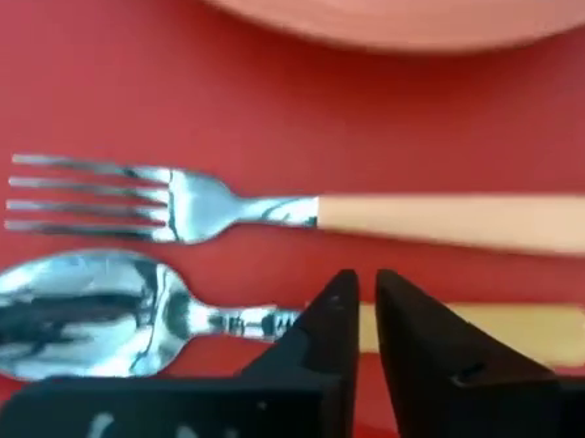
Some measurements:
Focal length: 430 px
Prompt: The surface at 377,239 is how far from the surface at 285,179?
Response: 1.7in

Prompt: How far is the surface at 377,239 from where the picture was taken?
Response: 6.3in

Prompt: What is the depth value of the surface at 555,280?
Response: 6.0in

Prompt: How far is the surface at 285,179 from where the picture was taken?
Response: 6.5in

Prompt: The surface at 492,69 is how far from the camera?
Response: 6.5in

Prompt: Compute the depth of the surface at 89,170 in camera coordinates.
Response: 6.5in

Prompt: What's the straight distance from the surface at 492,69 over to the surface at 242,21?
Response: 4.0in

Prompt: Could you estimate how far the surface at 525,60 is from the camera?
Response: 6.5in

